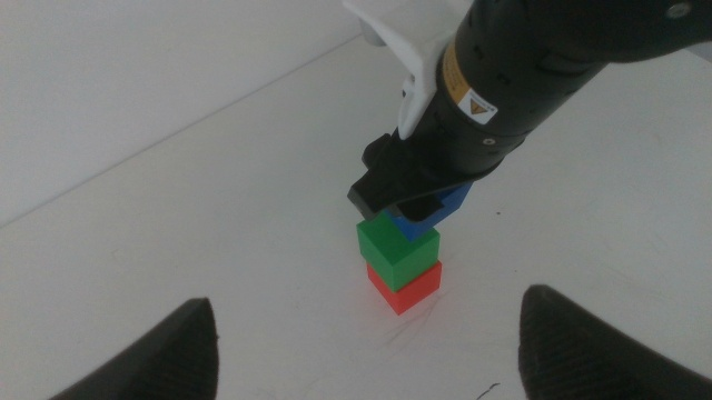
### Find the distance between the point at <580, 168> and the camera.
55.7 cm.

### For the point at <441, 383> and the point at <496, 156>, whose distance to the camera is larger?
The point at <441, 383>.

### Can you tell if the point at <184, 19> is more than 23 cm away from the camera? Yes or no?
Yes.

